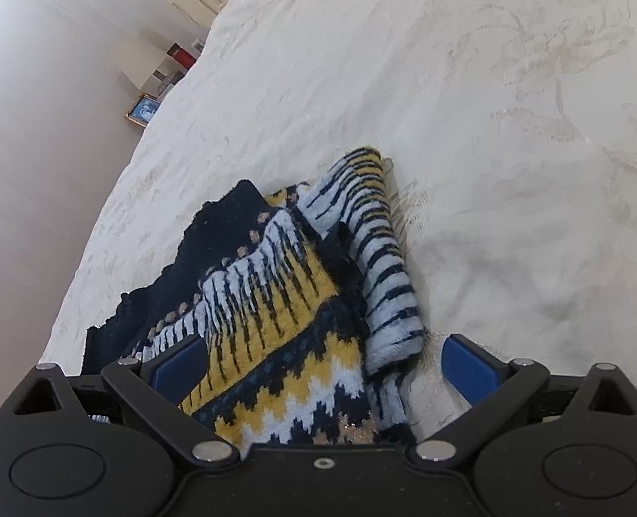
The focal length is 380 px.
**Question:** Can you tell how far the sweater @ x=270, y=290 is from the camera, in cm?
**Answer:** 20.8 centimetres

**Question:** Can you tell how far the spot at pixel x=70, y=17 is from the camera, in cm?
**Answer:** 111.6 centimetres

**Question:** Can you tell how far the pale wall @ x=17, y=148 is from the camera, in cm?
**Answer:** 107.4 centimetres

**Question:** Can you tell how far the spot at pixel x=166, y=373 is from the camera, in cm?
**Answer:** 10.3 centimetres

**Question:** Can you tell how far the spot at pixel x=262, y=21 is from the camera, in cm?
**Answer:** 64.9 centimetres

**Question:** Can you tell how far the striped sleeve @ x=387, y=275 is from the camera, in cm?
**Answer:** 16.5 centimetres

